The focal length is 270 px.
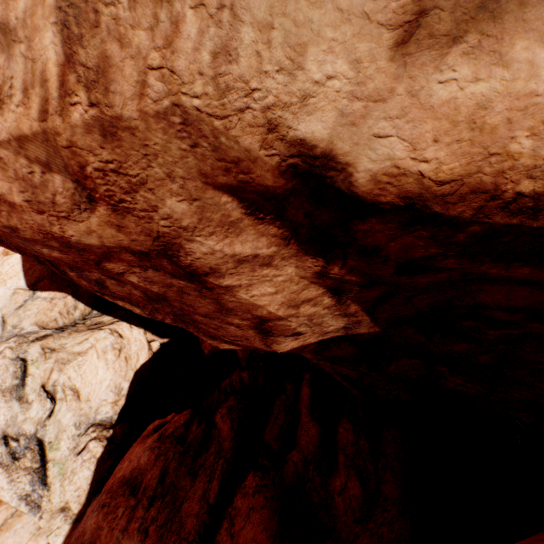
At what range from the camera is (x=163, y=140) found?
72.6 inches

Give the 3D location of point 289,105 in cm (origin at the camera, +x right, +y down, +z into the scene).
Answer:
(10, -97, 159)

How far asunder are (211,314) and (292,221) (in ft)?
7.18

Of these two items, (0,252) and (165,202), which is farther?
(0,252)

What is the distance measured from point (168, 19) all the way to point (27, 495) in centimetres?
1243

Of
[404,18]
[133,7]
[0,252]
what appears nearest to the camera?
[404,18]

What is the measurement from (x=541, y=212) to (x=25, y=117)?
334cm

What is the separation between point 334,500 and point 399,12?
8500 millimetres

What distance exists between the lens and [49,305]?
11.0m

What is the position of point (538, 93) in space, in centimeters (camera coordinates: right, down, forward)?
(133, -89, 136)

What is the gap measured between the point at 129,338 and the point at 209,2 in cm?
1315

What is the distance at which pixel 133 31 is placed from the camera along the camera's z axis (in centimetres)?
158

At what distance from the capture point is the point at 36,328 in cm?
1052

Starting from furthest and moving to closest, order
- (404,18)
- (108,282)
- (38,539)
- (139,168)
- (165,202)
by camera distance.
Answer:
1. (38,539)
2. (108,282)
3. (165,202)
4. (139,168)
5. (404,18)

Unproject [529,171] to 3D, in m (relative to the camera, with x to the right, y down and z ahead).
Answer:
(1.43, -0.56, 1.52)

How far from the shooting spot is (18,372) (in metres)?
9.27

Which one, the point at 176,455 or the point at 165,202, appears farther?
the point at 176,455

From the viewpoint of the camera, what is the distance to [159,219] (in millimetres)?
2387

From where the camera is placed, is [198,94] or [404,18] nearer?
[404,18]

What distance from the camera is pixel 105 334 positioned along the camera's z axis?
1144 cm

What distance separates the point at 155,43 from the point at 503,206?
7.43ft

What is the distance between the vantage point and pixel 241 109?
1.63 metres

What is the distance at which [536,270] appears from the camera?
78.0 inches
